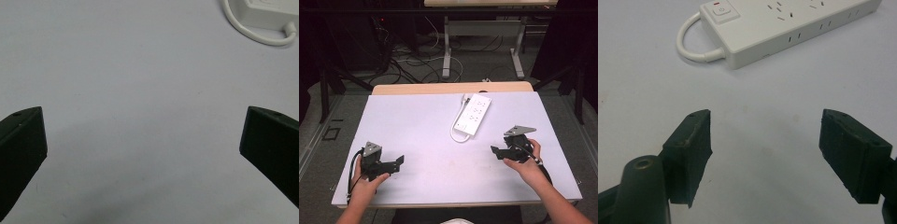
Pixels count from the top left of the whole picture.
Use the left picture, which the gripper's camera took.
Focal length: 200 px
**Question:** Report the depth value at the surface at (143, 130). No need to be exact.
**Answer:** 16cm.

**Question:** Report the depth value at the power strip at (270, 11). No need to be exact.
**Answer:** 27cm.

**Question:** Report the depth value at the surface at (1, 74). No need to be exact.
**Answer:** 16cm.

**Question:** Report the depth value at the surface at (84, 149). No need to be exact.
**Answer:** 14cm.

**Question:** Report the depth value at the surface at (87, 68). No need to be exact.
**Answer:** 18cm.

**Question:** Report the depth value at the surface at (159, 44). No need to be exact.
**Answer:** 22cm.

